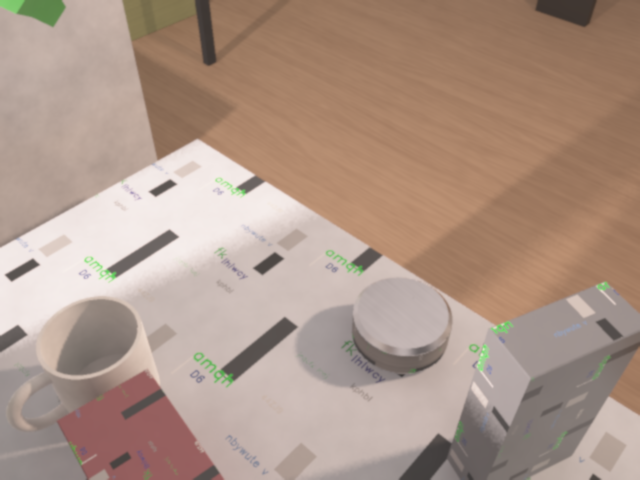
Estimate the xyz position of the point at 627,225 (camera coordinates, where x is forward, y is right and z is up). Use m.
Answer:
(1.872, 0.918, 0.043)

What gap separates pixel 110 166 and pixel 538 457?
651 millimetres

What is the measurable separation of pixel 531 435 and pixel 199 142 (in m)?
0.519

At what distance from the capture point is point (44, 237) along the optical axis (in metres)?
0.645

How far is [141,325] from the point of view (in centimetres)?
47.0

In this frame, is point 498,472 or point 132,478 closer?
point 132,478

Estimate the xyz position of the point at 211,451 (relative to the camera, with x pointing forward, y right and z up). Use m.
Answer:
(0.481, -0.083, -0.162)

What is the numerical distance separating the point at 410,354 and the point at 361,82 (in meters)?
2.061

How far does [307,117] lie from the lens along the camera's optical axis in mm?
2268

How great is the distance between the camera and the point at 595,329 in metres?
0.362

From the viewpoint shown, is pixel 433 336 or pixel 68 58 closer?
pixel 433 336

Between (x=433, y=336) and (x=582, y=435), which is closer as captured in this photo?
(x=582, y=435)

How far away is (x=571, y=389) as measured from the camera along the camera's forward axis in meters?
0.378

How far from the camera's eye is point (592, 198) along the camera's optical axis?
195.9 centimetres

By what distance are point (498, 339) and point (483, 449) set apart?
0.330 ft

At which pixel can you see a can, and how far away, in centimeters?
(401, 325), 52.4 centimeters

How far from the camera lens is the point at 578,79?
2.467 metres

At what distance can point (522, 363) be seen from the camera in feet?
1.132
